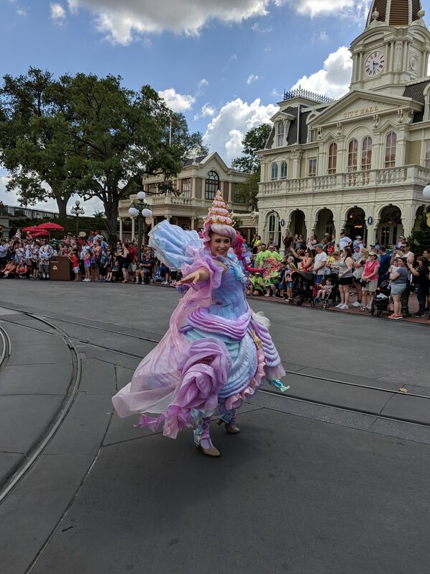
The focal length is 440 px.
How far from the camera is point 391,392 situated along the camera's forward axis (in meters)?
4.80

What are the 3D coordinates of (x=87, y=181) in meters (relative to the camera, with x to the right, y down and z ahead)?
(-8.31, -6.86, 28.42)

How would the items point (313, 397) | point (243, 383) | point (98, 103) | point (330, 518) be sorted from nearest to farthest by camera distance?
point (330, 518) < point (243, 383) < point (313, 397) < point (98, 103)

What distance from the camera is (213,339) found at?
3.09 metres

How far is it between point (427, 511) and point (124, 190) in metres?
32.0

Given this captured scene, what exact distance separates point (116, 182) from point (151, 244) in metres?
28.7

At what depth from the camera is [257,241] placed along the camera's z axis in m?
13.4

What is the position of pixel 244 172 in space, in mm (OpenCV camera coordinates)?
(3184, -12159, 46594)

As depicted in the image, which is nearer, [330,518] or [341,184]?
[330,518]

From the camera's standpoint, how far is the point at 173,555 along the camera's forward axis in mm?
2242

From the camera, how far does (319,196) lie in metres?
26.2

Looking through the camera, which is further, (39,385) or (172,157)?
(172,157)

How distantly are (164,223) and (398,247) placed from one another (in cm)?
1102

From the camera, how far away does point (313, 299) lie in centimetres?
1232

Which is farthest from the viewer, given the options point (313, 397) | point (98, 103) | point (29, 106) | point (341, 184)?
point (29, 106)

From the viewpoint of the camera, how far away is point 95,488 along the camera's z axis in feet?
9.40

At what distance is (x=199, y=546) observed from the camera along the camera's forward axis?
231 cm

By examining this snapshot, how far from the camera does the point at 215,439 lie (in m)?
3.66

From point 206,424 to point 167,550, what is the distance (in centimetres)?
111

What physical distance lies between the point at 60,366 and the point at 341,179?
22.7m

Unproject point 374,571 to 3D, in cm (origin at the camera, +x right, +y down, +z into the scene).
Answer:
(79, 141, 216)

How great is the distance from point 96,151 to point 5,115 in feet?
50.2

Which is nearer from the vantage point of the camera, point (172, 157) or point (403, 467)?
point (403, 467)
